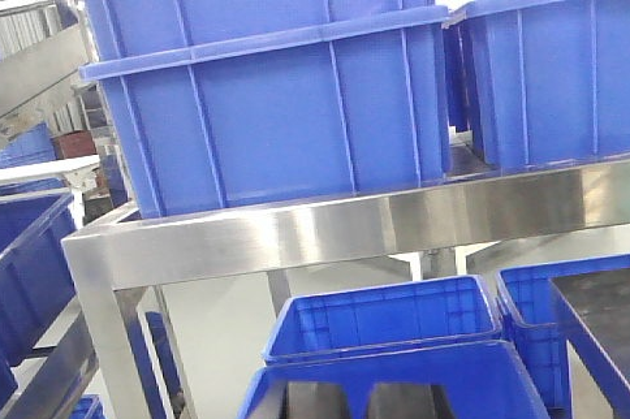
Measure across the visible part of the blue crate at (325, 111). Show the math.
Actual span ≈ 31.9 cm
Opposite edges: (123, 145), (444, 92)
Span in the image = √((444 - 123)² + (145 - 92)²) = 325 px
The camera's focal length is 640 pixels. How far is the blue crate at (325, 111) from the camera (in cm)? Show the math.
Distance = focal length × actual span / span in the image = 640 × 31.9 / 325 = 62.8 cm
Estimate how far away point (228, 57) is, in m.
0.606
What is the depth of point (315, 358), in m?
1.108
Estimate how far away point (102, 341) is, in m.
0.648
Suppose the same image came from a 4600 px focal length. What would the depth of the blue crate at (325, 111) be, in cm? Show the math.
Distance = focal length × actual span / span in the image = 4600 × 31.9 / 325 = 451.5 cm
